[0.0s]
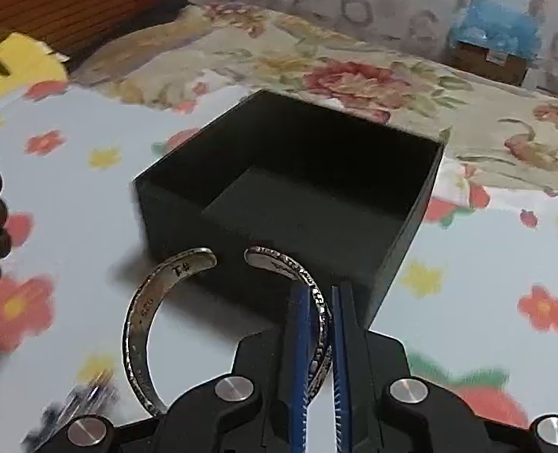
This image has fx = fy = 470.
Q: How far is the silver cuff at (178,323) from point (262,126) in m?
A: Roughly 0.147 meters
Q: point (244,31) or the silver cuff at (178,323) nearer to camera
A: The silver cuff at (178,323)
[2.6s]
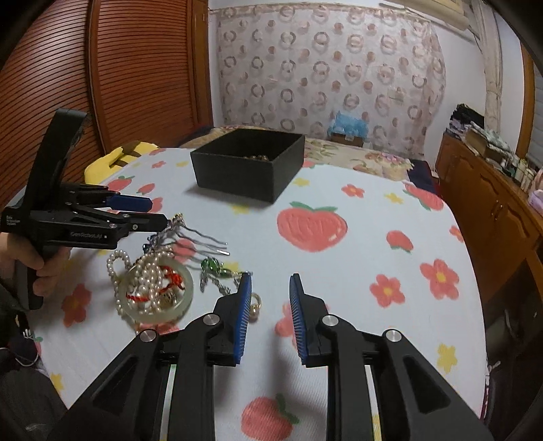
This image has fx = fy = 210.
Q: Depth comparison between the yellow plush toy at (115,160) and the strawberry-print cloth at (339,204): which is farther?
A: The yellow plush toy
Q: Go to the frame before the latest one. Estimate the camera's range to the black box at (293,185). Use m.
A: Roughly 0.319 meters
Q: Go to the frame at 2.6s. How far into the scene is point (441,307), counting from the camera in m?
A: Roughly 0.139 meters
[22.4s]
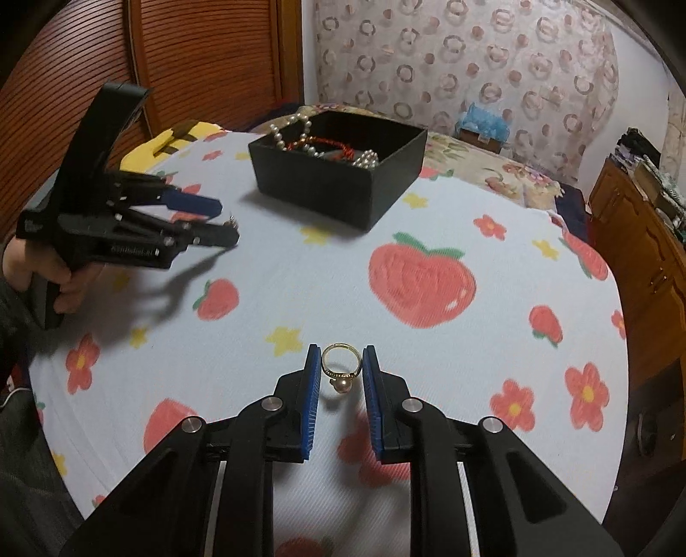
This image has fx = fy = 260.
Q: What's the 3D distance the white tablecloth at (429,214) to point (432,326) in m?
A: Roughly 0.115 meters
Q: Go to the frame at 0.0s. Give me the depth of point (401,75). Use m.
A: Roughly 1.173 meters
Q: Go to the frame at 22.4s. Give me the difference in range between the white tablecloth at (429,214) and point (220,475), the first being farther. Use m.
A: Roughly 0.128 meters
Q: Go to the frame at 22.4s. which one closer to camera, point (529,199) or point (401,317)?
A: Point (401,317)
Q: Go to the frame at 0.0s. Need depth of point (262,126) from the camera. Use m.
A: Roughly 0.314 meters
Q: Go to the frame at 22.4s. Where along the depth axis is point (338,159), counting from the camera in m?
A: Roughly 0.230 meters
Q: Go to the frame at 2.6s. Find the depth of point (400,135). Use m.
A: Roughly 1.575 meters
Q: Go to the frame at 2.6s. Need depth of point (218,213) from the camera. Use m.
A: Roughly 0.252 meters
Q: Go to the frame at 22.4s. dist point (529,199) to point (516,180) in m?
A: Roughly 0.138 meters
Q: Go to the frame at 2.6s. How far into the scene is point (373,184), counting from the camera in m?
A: Roughly 0.300 meters
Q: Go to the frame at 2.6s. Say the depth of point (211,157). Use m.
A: Roughly 0.252 meters
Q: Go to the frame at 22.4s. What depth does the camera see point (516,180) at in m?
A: Roughly 0.867 meters
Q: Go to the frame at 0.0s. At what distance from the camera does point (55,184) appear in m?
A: Roughly 0.315 meters
